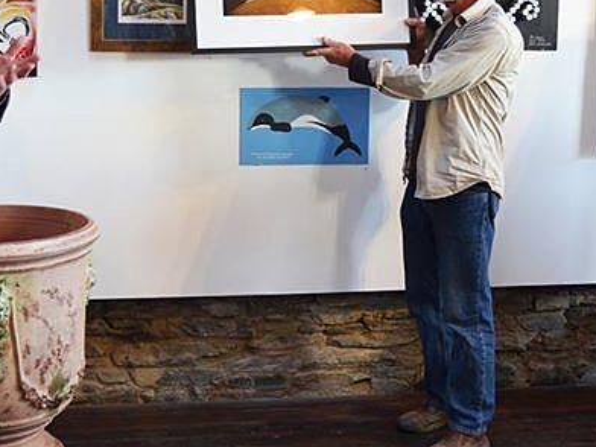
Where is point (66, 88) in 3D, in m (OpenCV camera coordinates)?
(-0.77, -0.45, 3.17)

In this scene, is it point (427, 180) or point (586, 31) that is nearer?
point (427, 180)

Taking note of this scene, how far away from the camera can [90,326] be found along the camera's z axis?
3.39 m

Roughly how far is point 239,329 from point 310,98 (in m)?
0.87

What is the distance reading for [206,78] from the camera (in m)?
3.28

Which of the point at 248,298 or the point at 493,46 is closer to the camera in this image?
the point at 493,46

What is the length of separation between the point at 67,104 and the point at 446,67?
4.06 ft

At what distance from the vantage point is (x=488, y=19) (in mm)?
2943

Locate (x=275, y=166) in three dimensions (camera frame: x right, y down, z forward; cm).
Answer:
(-8, -20, 338)

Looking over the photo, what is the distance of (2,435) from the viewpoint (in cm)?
277

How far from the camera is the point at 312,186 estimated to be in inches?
135

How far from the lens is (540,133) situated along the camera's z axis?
3.61 meters

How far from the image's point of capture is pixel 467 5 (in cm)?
302

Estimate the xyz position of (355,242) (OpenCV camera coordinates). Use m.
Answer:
(0.20, 0.07, 3.51)

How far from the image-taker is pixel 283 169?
340 centimetres

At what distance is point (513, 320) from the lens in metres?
3.80

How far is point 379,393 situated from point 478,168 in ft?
3.64

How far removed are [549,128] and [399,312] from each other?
2.83 feet

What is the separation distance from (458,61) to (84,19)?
122 cm

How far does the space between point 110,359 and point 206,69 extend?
1.08 meters

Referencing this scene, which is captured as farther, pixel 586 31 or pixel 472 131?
pixel 586 31
